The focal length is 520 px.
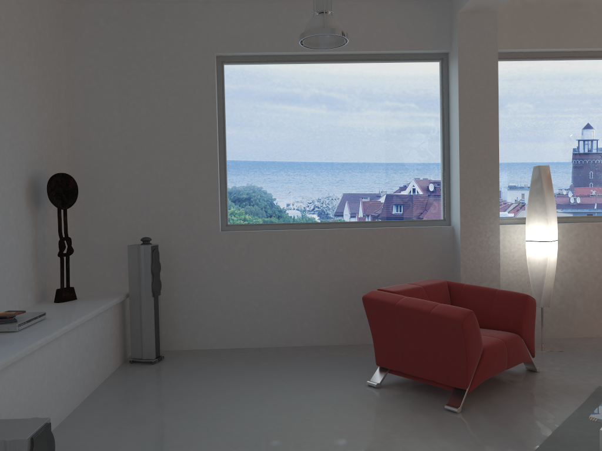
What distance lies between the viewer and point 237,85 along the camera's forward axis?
538cm

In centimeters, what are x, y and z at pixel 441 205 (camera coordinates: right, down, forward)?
(148, -21, 550)

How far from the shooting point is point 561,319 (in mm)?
5450

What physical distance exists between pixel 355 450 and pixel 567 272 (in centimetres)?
353

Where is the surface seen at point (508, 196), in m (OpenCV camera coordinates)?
(2.20, -0.31, 5.52)

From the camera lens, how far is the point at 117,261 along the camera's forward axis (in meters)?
5.28

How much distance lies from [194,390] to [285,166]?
242cm

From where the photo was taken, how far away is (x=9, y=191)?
410 centimetres

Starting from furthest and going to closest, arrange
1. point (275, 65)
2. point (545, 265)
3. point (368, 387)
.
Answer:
point (275, 65) > point (545, 265) > point (368, 387)

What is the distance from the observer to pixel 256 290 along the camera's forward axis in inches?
210

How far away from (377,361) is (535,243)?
205 centimetres

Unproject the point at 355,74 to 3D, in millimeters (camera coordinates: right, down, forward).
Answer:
(572, -1575, 5423)

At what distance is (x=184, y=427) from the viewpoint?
343 centimetres

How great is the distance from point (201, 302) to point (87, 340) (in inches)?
55.6

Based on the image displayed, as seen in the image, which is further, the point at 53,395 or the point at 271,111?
the point at 271,111

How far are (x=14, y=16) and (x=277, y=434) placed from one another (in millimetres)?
3854

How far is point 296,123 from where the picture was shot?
5417mm

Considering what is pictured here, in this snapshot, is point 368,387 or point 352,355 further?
point 352,355

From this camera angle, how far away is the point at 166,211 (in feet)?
17.3

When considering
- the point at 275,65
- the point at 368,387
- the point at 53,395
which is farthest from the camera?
the point at 275,65

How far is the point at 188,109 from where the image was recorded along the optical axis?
5249 mm

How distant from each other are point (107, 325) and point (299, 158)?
2.46 m
